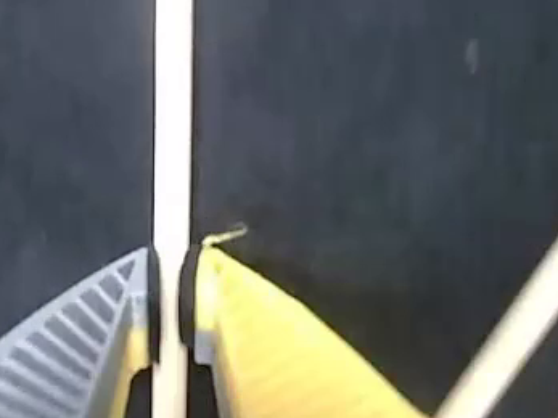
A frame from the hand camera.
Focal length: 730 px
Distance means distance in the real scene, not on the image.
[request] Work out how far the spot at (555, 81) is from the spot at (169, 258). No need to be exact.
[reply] 8cm
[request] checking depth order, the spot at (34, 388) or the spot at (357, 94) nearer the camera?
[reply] the spot at (34, 388)
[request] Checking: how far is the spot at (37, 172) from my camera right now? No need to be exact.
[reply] 14cm
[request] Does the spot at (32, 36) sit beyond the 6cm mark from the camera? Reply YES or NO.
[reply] YES
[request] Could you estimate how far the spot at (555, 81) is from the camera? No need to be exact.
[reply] 14cm
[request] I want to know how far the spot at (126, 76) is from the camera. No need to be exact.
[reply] 14cm
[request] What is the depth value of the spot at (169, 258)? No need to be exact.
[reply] 14cm
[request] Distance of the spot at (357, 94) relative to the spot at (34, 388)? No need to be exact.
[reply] 8cm
